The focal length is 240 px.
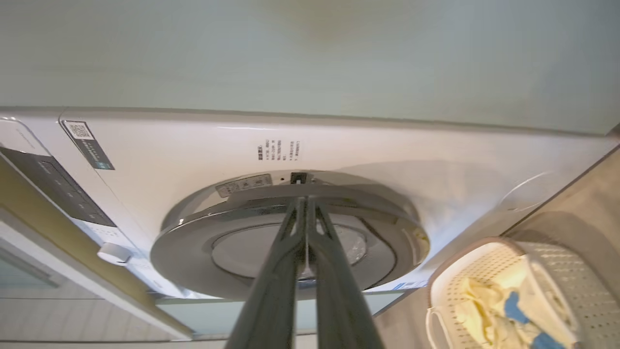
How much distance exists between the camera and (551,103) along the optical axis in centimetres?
23.3

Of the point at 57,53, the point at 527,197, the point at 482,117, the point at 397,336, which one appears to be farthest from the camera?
the point at 397,336

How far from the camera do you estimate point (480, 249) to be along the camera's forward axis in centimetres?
41.0

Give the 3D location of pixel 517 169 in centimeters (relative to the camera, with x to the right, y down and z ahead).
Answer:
(27.5, -0.5, 30.4)

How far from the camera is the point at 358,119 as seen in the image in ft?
0.775

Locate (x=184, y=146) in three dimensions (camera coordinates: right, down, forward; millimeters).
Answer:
(-129, -29, 245)

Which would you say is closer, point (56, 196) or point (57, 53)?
point (57, 53)

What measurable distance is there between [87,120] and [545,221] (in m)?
0.685

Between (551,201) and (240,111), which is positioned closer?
(240,111)

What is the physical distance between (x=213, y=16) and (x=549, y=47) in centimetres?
27.6

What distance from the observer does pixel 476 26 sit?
0.587 feet

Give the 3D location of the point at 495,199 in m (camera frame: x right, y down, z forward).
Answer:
(0.284, 0.040, 0.354)

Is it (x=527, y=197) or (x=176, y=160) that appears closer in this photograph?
(x=176, y=160)

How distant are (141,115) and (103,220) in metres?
0.227

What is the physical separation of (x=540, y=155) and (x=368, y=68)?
0.266m

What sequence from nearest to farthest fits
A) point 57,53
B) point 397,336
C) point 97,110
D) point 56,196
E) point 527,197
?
point 57,53 < point 97,110 < point 56,196 < point 527,197 < point 397,336

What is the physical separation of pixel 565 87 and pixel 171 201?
46.3cm

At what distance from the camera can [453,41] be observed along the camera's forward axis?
0.186m

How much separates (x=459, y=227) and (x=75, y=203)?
59.0 cm

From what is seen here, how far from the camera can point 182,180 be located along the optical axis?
0.927 feet

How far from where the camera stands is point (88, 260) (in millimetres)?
442

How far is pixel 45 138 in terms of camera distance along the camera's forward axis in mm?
227

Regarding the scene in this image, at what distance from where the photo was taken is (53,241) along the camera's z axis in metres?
0.375
